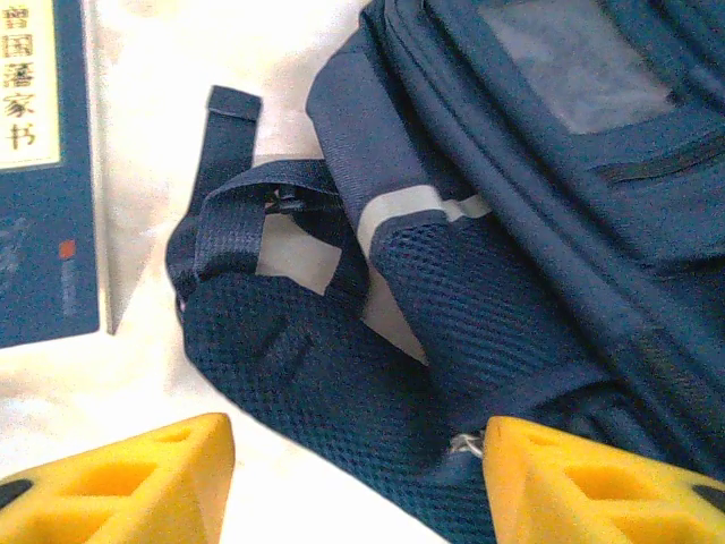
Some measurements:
### What is the depth value of the navy book at <40, 170>? Tell me briefly.
About 7.4 in.

### Compute the depth of the spot at <61, 195> in camera coordinates. Tell me briefly.
Close to 7.3 in.

### Find the distance between the spot at <164, 82> and the camera. Tell me briefly.
Roughly 8.8 in.

### Using depth, how far is the spot at <305, 227> from the navy book at <40, 170>? Tell me briefly.
Straight line: 4.5 in.

### Depth check: which is nearer the camera, the spot at <198, 139> or the spot at <230, 366>? Tell me briefly.
The spot at <230, 366> is nearer the lens.

### Say the depth of the spot at <165, 243>. Tell me briefly.
Estimated at 8.0 in.

### i need the depth for the spot at <658, 181>
Tell me briefly.
7.8 in from the camera.

